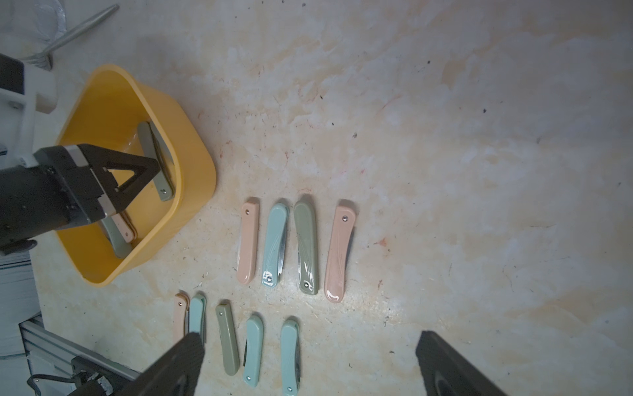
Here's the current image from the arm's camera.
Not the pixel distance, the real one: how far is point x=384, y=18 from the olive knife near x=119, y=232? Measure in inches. 16.6 inches
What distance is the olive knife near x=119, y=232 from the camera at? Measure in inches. 13.0 inches
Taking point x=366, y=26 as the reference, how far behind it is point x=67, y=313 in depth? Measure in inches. 9.8 inches
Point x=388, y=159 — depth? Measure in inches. 8.3 inches
